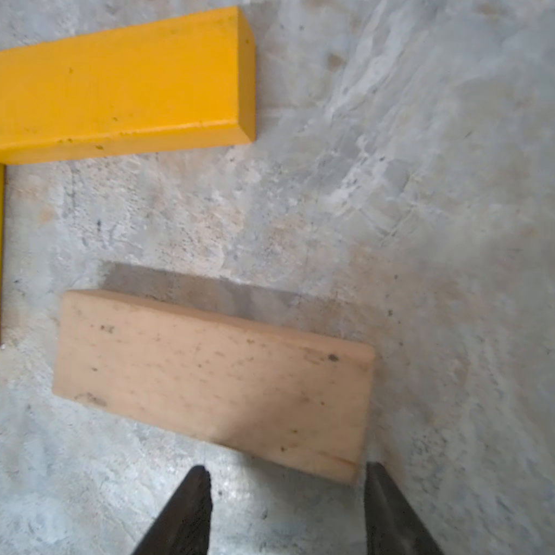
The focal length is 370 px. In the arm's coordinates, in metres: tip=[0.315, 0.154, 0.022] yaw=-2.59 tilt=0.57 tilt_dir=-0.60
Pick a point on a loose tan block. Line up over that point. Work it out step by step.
Loose tan block: pixel (216, 377)
Where the gripper would land: (294, 458)
Gap right in the image ≈ -0.018 m
Gap up in the image ≈ 0.025 m
Image right, in the arm's axes = (cos(yaw), sin(yaw)) = (cos(-2.59), sin(-2.59)) = (-0.852, -0.524)
Image up, in the arm's axes = (-sin(yaw), cos(yaw)) = (0.524, -0.852)
Move = gap right * image right + gap up * image up = -0.018 * (-0.852, -0.524) + 0.025 * (0.524, -0.852) = (0.028, -0.012) m
New position = tip + move = (0.315, 0.154) + (0.028, -0.012) = (0.343, 0.142) m
Length of the move = sqrt(0.028^2 + (-0.012)^2) = 0.030 m
Lined up to begin with (within 0.02 m)? 0.030 >= 0.02, so no
